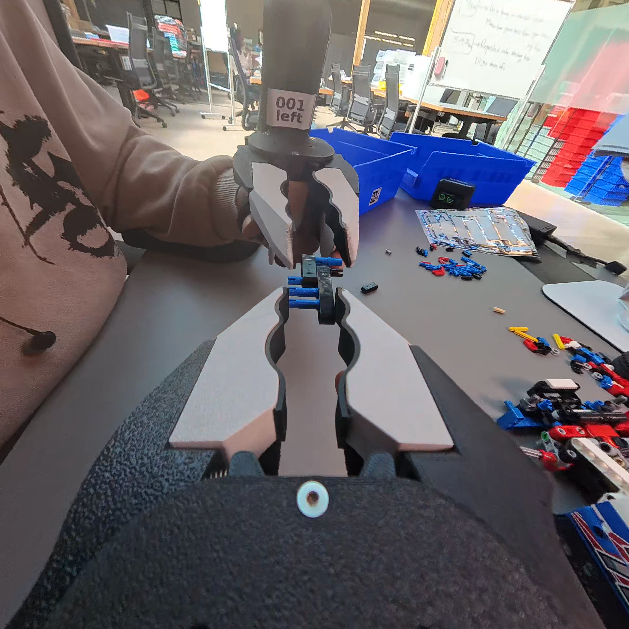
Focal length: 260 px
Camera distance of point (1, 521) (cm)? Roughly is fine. Roughly 14 centimetres.
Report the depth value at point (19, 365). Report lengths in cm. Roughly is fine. Roughly 18 centimetres.
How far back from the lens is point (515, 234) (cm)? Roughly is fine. Roughly 49 centimetres.
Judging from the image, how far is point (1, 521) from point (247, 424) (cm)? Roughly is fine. Roughly 19 centimetres.
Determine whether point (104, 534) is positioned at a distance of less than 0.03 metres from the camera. No.
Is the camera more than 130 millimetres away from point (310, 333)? Yes.
